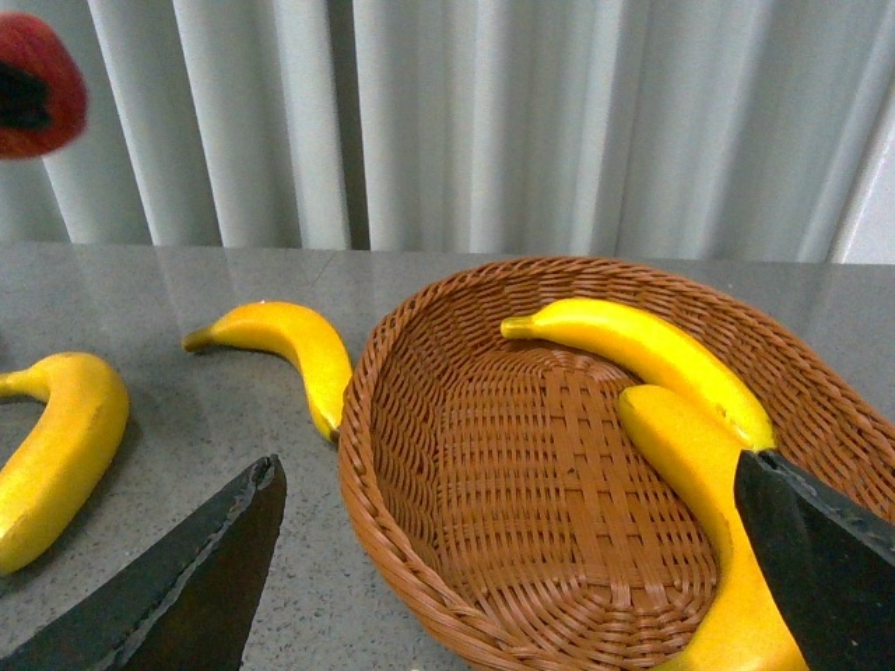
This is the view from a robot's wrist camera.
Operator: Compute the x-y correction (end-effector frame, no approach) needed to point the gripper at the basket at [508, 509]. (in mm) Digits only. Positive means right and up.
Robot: [22, -145]
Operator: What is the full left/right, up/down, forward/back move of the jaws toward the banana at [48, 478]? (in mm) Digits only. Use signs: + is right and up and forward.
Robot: [-206, -125, 125]
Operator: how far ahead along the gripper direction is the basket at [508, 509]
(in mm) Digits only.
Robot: 126
